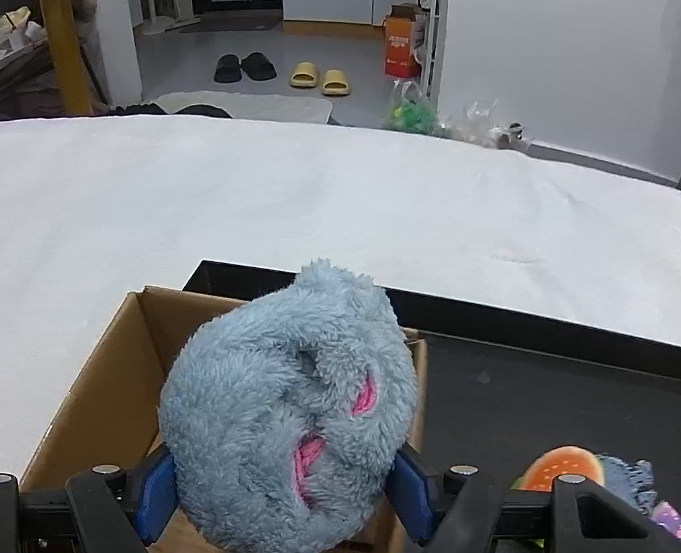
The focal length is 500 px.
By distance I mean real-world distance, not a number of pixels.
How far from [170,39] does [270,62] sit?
817 millimetres

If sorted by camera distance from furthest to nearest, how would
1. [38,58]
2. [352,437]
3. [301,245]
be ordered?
[38,58], [301,245], [352,437]

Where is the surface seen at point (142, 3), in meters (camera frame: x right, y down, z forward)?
(-1.142, -1.698, 2.552)

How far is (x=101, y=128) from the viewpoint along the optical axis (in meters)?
0.650

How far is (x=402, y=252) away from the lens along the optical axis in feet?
1.504

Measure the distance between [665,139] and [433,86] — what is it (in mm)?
817

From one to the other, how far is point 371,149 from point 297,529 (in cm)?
54.4

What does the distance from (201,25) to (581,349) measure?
9.685 ft

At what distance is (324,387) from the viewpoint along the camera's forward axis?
11.1 cm

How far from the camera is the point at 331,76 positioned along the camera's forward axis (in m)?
1.829

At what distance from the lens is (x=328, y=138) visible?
62.3 centimetres

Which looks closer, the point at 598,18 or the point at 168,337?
the point at 168,337

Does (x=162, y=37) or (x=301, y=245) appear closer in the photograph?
(x=301, y=245)

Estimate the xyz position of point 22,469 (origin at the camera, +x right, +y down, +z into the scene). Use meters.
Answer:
(-0.213, 0.127, 0.269)

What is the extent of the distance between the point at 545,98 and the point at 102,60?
4.815 ft

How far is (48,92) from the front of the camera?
4.051 feet

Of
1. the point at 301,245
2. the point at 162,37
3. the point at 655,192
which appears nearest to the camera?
the point at 301,245

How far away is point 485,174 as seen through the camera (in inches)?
22.70

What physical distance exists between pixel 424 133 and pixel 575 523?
4.828 ft

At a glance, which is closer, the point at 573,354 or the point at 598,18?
the point at 573,354

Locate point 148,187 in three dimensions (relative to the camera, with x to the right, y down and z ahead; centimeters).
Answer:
(-21.2, -10.3, 52.7)

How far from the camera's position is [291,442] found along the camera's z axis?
10.7 centimetres

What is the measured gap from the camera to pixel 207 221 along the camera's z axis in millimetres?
482
